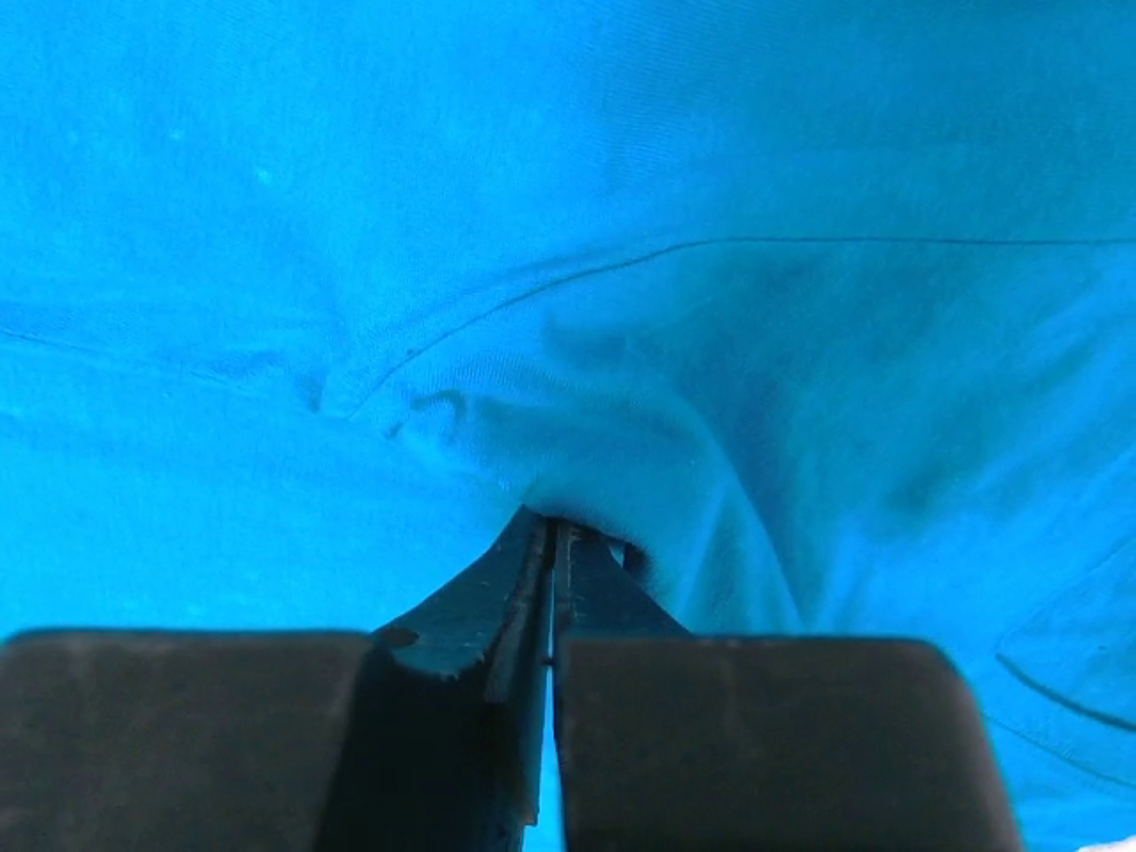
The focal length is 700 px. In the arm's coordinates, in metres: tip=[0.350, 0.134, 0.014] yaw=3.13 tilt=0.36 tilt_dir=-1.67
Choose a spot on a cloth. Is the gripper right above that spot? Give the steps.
Cloth: pixel (586, 444)
Spot straight below the gripper: (558, 509)
Gap right in the image ≈ 0.006 m
Gap up in the image ≈ 0.018 m
Image right, in the arm's axes = (cos(yaw), sin(yaw)) = (cos(3.13), sin(3.13)) = (-1.000, 0.012)
Image up, in the arm's axes = (-sin(yaw), cos(yaw)) = (-0.012, -1.000)
Move = gap right * image right + gap up * image up = 0.006 * (-1.000, 0.012) + 0.018 * (-0.012, -1.000) = (-0.006, -0.018) m
Goal = tip + move = (0.350, 0.134) + (-0.006, -0.018) = (0.344, 0.116) m
Length of the move = sqrt((-0.006)^2 + (-0.018)^2) = 0.019 m
Lined up (within 0.02 m)? 0.019 < 0.02, so yes
